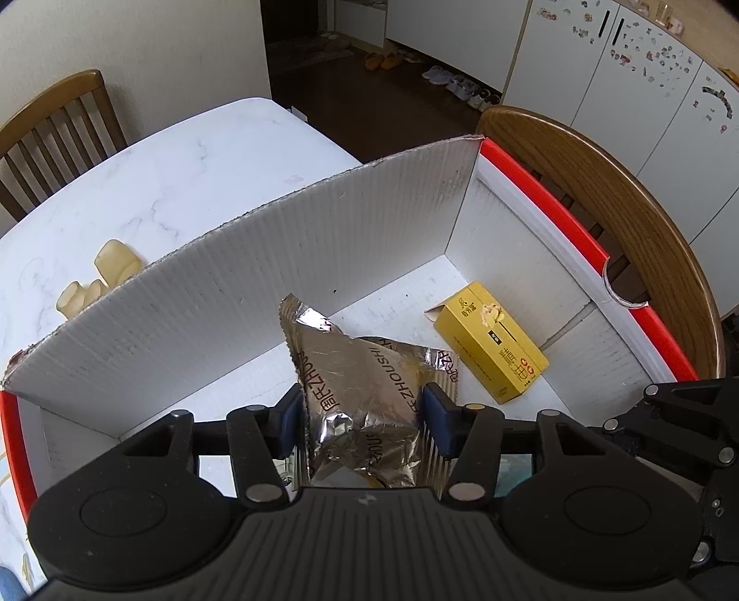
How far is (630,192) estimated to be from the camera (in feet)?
0.960

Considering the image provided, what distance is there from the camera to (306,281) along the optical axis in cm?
18.5

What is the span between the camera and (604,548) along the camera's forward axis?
0.121 ft

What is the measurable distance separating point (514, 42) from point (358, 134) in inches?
38.19

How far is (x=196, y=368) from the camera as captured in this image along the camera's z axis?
0.182 m

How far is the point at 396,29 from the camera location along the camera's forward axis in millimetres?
1750

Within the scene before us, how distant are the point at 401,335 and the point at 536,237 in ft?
0.347

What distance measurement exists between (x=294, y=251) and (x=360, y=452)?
3.73 inches

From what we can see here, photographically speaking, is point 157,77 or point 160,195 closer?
point 160,195

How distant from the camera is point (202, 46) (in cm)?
74.5

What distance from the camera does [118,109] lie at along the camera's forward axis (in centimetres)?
71.4

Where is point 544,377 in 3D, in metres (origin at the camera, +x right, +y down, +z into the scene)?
(0.124, 0.048, 0.213)

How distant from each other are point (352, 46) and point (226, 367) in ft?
9.272

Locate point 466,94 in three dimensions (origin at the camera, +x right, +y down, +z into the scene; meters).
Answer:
(0.600, -1.269, 1.714)

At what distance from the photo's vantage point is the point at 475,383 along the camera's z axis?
212 mm

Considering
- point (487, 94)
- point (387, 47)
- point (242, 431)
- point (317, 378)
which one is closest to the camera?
point (242, 431)

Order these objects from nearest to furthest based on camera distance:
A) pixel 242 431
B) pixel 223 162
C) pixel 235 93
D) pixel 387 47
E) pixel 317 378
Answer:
pixel 242 431, pixel 317 378, pixel 223 162, pixel 235 93, pixel 387 47

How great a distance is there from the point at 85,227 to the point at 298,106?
5.746ft

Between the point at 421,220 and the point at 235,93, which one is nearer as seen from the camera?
the point at 421,220

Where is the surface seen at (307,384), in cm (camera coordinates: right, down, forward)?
(-2.3, 3.0, 13.3)

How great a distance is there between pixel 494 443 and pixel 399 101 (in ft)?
6.794

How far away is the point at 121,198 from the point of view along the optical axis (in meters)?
0.283
